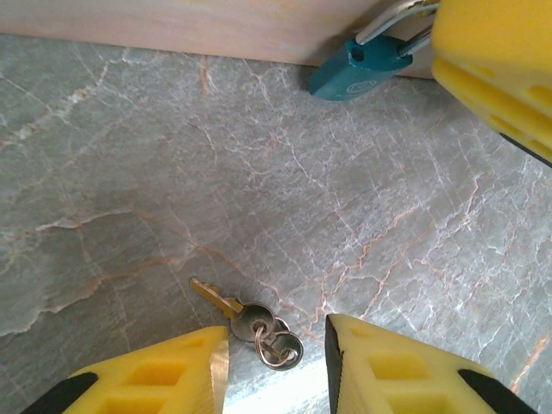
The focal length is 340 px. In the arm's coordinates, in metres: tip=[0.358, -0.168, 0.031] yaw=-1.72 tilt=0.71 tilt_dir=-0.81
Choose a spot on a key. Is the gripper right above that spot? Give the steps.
Key: pixel (247, 316)
Going straight down, the gripper lands at: (252, 321)
Error right in the picture: about -0.002 m
Error up in the picture: about 0.002 m
Picture right, in the arm's axes = (cos(yaw), sin(yaw)) = (cos(-1.72), sin(-1.72)) = (-0.149, -0.989)
Picture up, in the arm's axes = (-sin(yaw), cos(yaw)) = (0.989, -0.149)
Move = error right * picture right + error up * picture up = -0.002 * (-0.149, -0.989) + 0.002 * (0.989, -0.149) = (0.002, 0.002) m
Goal = tip + move = (0.358, -0.168) + (0.002, 0.002) = (0.360, -0.166) m
Distance to move = sqrt(0.002^2 + 0.002^2) = 0.003 m
Lined up (within 0.02 m)? 0.003 < 0.02, so yes
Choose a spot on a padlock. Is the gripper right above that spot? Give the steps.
Padlock: pixel (373, 56)
Going straight down, the gripper lands at: (252, 321)
Error right in the picture: about 0.029 m
Error up in the picture: about 0.082 m
Picture right, in the arm's axes = (cos(yaw), sin(yaw)) = (cos(-1.72), sin(-1.72)) = (-0.149, -0.989)
Picture up, in the arm's axes = (-sin(yaw), cos(yaw)) = (0.989, -0.149)
Move = error right * picture right + error up * picture up = 0.029 * (-0.149, -0.989) + 0.082 * (0.989, -0.149) = (0.077, -0.041) m
Goal = tip + move = (0.358, -0.168) + (0.077, -0.041) = (0.435, -0.209) m
Distance to move = sqrt(0.077^2 + (-0.041)^2) = 0.087 m
Lined up (within 0.02 m)? 0.087 >= 0.02, so no
